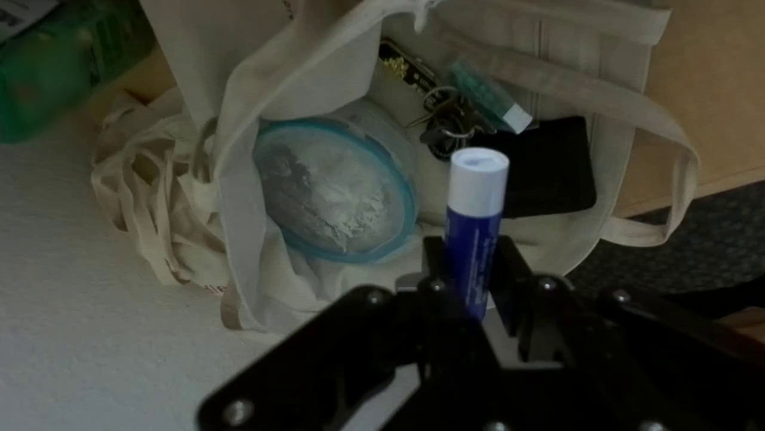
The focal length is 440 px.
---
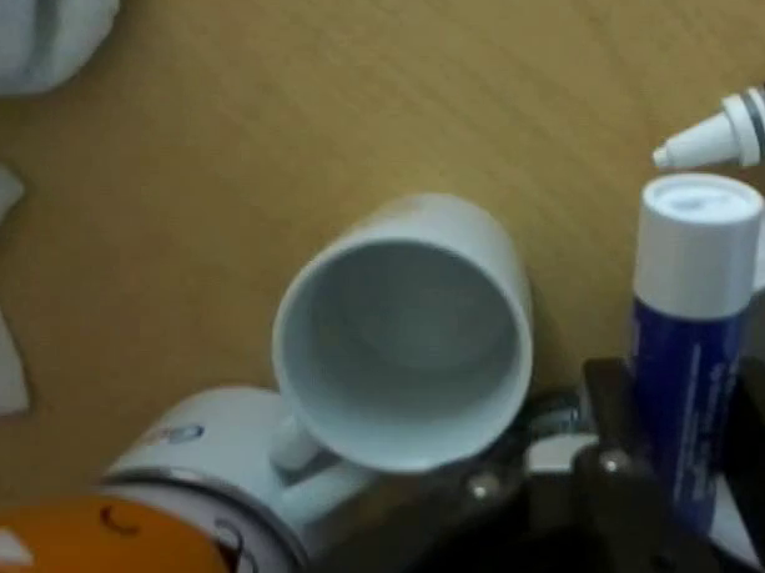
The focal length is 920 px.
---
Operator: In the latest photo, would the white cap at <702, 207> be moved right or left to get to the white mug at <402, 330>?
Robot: left
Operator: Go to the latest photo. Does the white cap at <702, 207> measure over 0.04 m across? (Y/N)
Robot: N.
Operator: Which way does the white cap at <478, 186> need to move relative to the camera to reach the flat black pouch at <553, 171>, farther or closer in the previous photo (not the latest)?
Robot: farther
